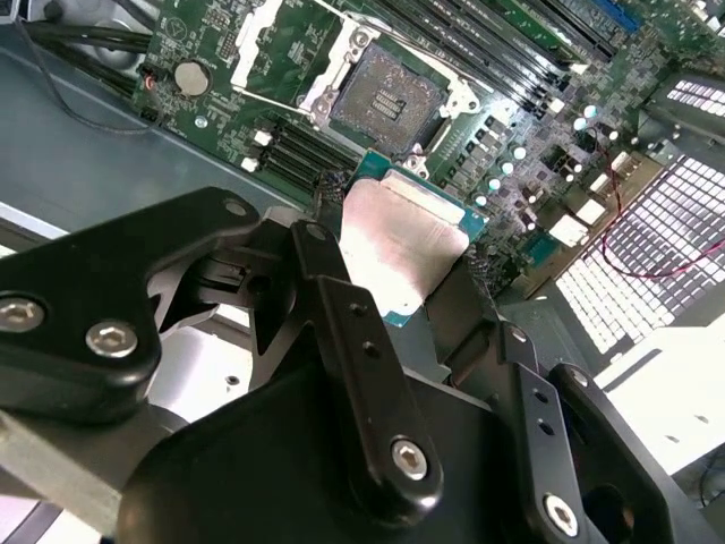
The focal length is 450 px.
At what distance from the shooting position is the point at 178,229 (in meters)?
0.090

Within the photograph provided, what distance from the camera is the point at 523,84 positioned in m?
0.282

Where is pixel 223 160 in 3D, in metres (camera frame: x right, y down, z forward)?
(-0.095, -0.076, 0.311)

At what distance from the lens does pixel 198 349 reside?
38.6 cm

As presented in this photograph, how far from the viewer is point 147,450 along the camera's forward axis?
60 millimetres

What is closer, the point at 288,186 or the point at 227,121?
the point at 227,121

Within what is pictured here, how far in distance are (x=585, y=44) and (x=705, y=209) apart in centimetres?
12.0

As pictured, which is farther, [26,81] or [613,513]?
[26,81]

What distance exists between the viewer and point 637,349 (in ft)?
0.741

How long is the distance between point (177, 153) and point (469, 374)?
0.247 m

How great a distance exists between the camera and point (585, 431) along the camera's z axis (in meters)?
0.100

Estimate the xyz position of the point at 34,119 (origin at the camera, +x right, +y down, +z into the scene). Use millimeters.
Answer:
(-169, -78, 231)

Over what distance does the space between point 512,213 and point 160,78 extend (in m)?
0.256

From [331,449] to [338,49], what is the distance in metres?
0.251

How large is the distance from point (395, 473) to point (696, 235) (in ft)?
0.837

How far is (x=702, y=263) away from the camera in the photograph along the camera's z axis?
22.6cm

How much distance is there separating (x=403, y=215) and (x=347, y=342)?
0.233 ft

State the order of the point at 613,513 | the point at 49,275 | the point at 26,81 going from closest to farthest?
the point at 49,275 → the point at 613,513 → the point at 26,81

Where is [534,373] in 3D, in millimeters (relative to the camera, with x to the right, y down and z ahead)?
(41, 25, 106)

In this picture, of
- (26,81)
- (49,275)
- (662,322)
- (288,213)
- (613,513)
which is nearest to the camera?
(49,275)

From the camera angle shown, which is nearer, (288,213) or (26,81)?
(288,213)

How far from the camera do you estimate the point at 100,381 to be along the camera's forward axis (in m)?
0.057

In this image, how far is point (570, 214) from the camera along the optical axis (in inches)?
12.03
